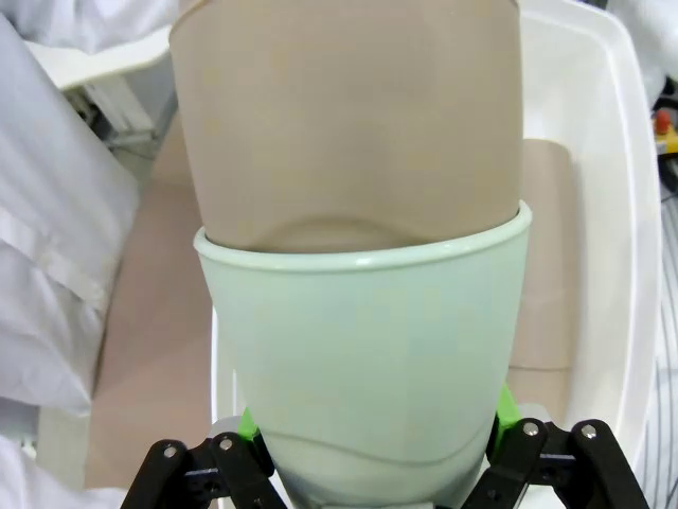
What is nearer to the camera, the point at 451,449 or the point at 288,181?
the point at 288,181

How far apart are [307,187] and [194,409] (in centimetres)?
40.5

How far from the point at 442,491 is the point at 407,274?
0.230 ft

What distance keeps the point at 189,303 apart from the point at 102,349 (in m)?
0.145

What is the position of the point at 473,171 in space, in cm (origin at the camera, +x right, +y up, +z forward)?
(2.4, 1.6, 6.6)

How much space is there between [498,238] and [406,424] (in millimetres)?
44

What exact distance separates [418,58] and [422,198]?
24 millimetres

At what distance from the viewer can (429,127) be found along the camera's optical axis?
0.199 ft

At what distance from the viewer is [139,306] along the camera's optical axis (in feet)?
1.481

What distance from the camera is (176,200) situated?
0.515 meters

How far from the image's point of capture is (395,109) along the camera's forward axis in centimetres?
5.9

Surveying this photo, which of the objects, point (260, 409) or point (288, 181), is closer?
point (288, 181)

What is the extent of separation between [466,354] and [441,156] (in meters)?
0.041

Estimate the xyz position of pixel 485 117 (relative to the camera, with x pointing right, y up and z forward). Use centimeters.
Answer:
(2.7, 2.6, 6.3)

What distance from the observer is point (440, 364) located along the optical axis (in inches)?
2.93

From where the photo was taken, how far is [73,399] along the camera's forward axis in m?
0.400

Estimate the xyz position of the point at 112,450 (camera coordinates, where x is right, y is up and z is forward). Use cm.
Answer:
(-27.9, -23.2, 37.5)

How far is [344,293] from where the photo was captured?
0.218 feet

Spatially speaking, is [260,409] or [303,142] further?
[260,409]

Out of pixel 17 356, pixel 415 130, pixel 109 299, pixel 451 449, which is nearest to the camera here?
pixel 415 130

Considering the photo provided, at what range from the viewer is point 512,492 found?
71 millimetres

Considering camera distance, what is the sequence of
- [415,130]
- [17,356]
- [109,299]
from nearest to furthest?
[415,130], [17,356], [109,299]

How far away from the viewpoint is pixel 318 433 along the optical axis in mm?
82
